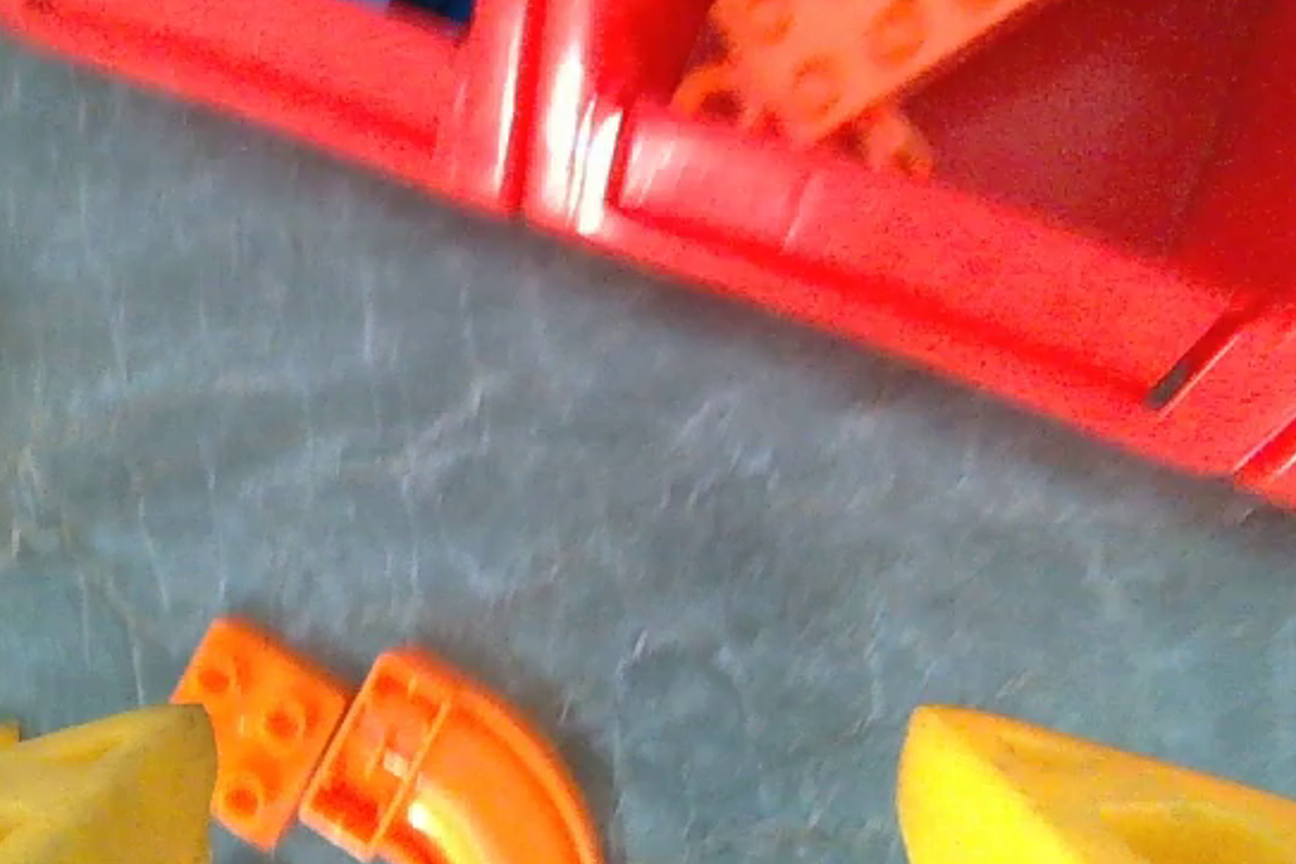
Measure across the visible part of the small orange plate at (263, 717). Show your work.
True span: about 3.2 cm
Edges: (175, 691), (313, 768)
Apparent span = sqrt((313 - 175)^2 + (768 - 691)^2) = 158 px
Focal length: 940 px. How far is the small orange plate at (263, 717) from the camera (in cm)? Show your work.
Depth = focal length * true span / apparent span = 940 * 3.2 / 158 = 19.0 cm
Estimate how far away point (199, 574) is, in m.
0.194
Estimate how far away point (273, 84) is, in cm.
16.8
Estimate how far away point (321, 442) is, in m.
0.193
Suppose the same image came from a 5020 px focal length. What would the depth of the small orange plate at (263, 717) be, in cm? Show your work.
Depth = focal length * true span / apparent span = 5020 * 3.2 / 158 = 101.7 cm
